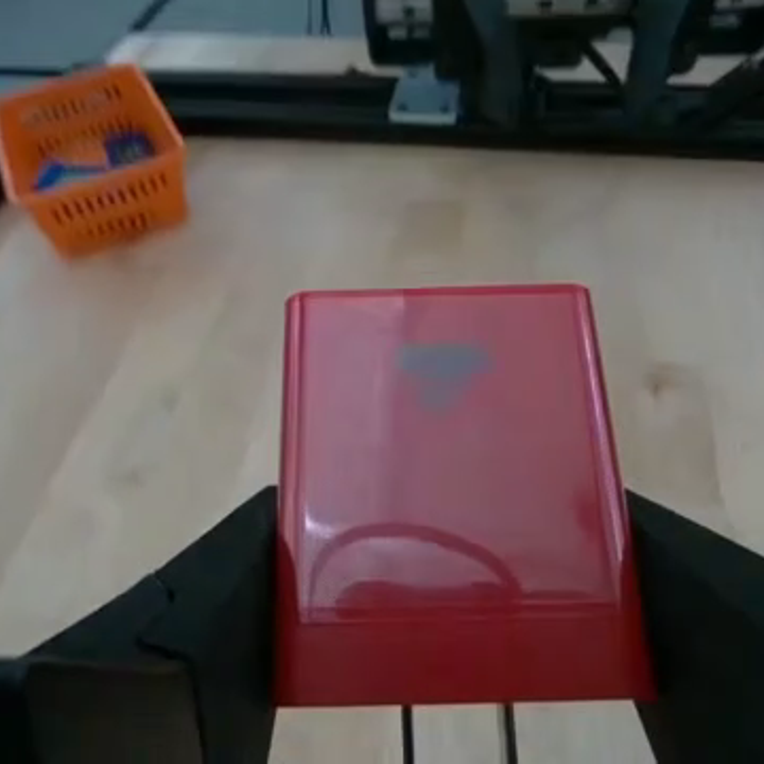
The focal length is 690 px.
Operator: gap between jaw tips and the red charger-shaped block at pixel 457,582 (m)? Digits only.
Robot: 0.028
